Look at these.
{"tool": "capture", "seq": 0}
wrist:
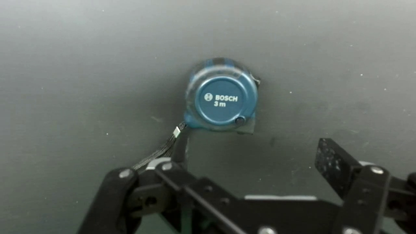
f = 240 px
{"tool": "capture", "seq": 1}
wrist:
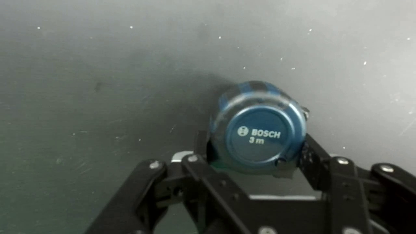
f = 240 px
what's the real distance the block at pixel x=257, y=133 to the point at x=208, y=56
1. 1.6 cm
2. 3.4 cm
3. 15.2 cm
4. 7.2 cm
4

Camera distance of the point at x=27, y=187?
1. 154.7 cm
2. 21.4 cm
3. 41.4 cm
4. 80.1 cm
2

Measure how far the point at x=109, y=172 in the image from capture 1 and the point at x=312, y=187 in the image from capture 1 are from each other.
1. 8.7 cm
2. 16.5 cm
2

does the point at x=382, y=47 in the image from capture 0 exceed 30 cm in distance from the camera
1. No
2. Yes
1

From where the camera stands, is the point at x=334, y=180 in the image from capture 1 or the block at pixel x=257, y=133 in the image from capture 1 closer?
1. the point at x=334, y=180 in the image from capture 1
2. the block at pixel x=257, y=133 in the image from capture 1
1

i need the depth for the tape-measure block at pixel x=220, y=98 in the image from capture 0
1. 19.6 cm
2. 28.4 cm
1

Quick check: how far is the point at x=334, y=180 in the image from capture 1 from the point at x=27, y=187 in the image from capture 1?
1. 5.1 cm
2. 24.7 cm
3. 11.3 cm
2

